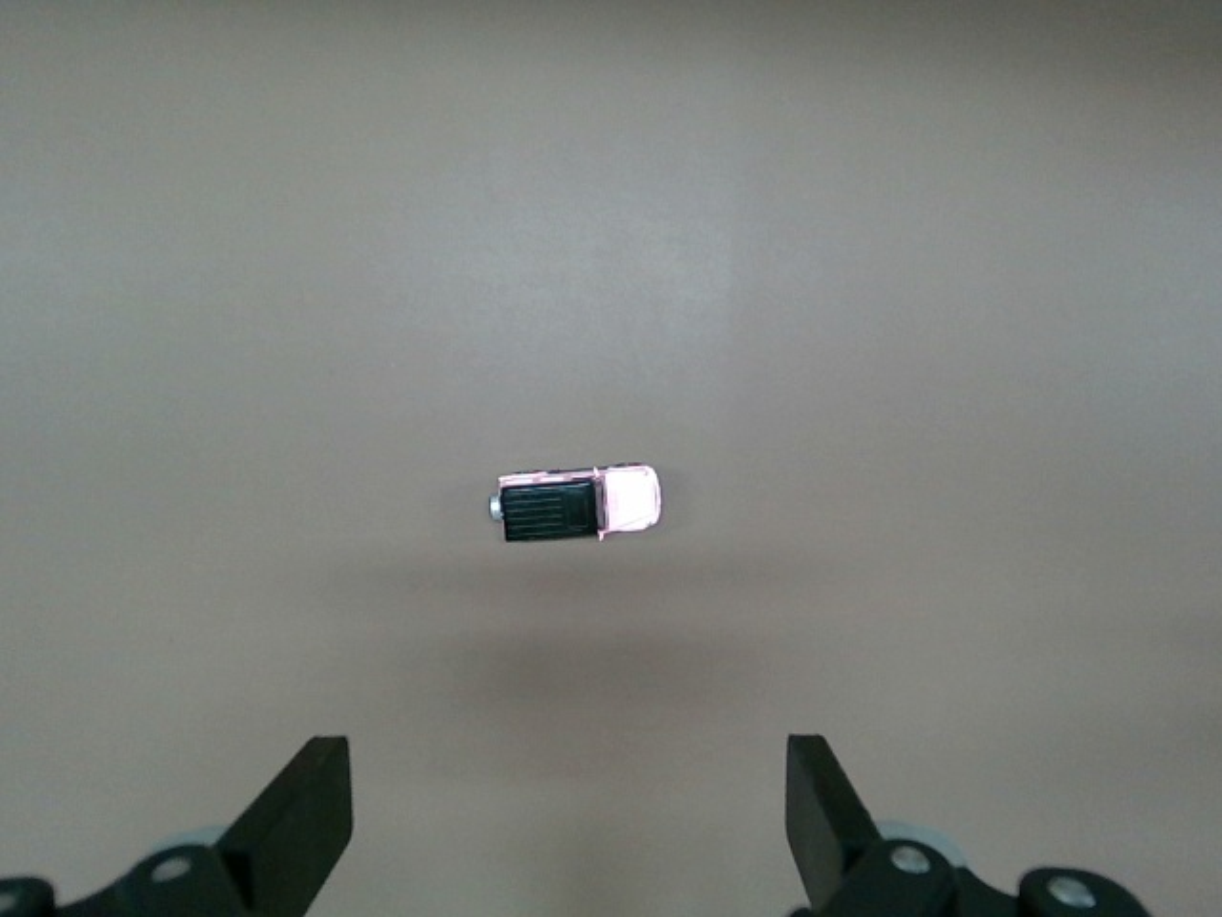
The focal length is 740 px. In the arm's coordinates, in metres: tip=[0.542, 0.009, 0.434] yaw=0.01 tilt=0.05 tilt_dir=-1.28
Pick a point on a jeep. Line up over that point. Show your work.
Jeep: at (579, 505)
Going straight down, the gripper lands at: (597, 477)
Gap right in the image ≈ -0.013 m
Gap up in the image ≈ -0.019 m
Image right, in the arm's axes = (cos(yaw), sin(yaw)) = (cos(0.01), sin(0.01)) = (1.000, 0.010)
Image up, in the arm's axes = (-sin(yaw), cos(yaw)) = (-0.010, 1.000)
Move = gap right * image right + gap up * image up = -0.013 * (1.000, 0.010) + (-0.019) * (-0.010, 1.000) = (-0.013, -0.019) m
Target = tip + move = (0.542, 0.009) + (-0.013, -0.019) = (0.529, -0.010) m
Distance to move = sqrt((-0.013)^2 + (-0.019)^2) = 0.023 m
Lined up before moving (within 0.02 m)? 0.023 >= 0.02, so no
